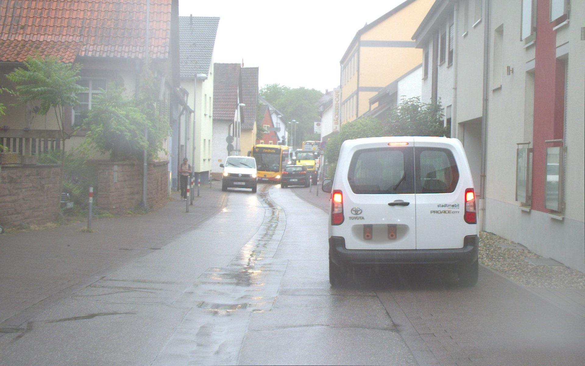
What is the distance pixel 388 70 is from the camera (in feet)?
209

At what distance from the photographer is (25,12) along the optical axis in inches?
1176

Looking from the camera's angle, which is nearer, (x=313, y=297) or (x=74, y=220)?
(x=313, y=297)

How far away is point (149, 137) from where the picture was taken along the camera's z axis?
27.3 meters

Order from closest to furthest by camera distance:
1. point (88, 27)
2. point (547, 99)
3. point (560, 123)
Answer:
point (560, 123) < point (547, 99) < point (88, 27)

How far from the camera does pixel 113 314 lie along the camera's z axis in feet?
32.7

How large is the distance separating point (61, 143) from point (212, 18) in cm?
4331

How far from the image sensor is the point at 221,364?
7808mm

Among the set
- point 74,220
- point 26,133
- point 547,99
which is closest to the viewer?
point 547,99

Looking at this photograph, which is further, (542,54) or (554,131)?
(542,54)

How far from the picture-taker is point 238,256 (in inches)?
658

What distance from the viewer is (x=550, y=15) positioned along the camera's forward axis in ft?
57.2

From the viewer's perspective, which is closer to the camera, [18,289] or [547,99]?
[18,289]

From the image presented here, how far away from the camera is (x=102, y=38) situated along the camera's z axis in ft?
96.7

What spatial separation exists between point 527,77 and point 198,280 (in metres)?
8.92

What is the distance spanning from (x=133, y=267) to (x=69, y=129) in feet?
47.3

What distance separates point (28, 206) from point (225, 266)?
669 centimetres

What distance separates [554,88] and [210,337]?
966 centimetres

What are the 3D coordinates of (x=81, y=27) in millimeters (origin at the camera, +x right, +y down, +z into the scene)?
(-5930, -4283, 29673)

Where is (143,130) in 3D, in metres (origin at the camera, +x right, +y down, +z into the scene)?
(-3.83, -1.26, 27.11)

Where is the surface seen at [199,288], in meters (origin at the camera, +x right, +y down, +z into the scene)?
(-1.09, 1.29, 12.46)

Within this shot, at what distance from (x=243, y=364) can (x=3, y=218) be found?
12204mm

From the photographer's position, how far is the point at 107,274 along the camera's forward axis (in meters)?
13.4
